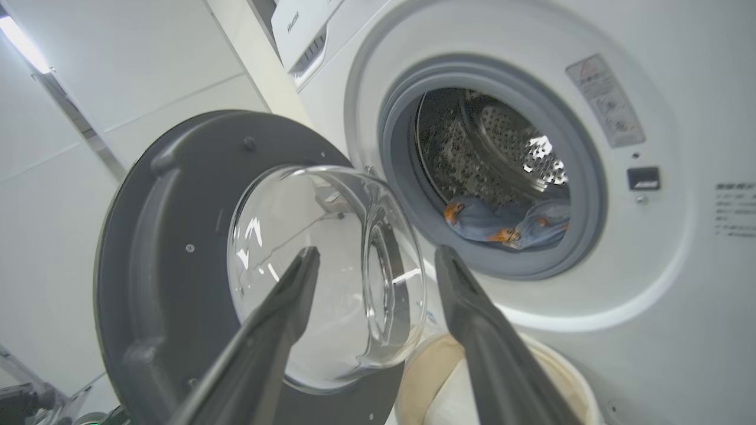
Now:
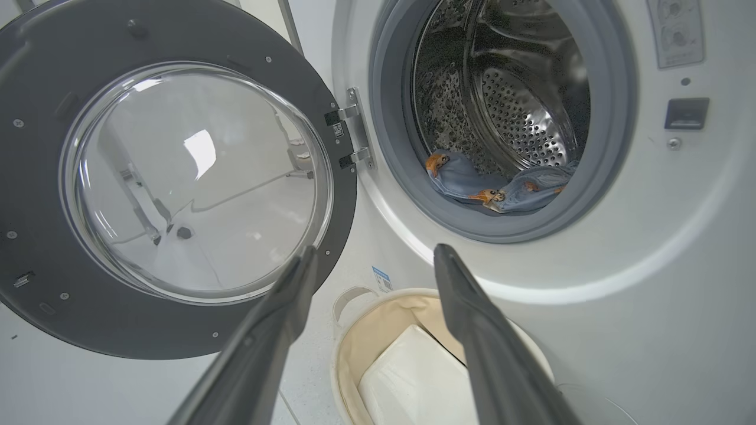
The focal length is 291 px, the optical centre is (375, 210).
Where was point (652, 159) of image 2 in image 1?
[628, 212]
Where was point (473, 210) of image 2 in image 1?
[495, 248]
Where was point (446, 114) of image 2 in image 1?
[455, 155]
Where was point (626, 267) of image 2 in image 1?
[634, 296]
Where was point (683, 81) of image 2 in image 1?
[633, 155]
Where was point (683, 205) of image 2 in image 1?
[663, 246]
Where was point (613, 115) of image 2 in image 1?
[586, 181]
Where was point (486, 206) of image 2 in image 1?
[505, 244]
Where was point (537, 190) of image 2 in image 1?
[548, 225]
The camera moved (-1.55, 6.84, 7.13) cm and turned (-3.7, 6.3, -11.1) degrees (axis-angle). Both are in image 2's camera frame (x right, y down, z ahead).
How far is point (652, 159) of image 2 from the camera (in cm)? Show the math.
Same point in image 1: (628, 212)
Lens distortion: too large to triangulate
Depth by eye: about 22.6 cm
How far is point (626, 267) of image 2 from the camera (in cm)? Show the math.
Same point in image 1: (634, 296)
Lens distortion: too large to triangulate
Depth by eye: about 27.3 cm
